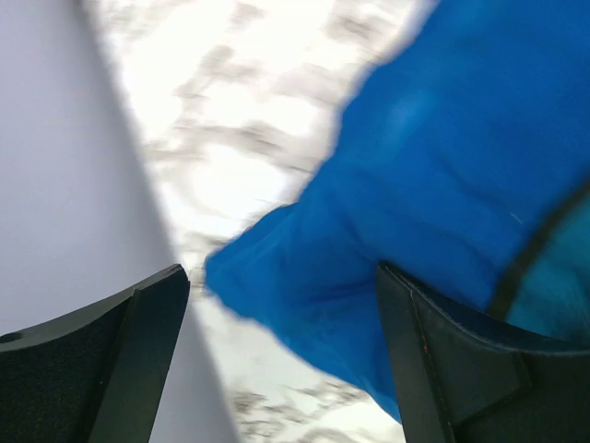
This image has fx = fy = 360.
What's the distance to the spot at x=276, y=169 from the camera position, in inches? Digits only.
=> 11.7
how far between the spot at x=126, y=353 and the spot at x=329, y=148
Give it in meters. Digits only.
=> 0.215
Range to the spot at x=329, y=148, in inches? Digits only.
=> 10.9
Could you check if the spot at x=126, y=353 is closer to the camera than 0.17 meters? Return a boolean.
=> True
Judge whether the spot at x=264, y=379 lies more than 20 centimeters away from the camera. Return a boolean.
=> True
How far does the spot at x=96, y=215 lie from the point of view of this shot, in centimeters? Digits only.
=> 34.0
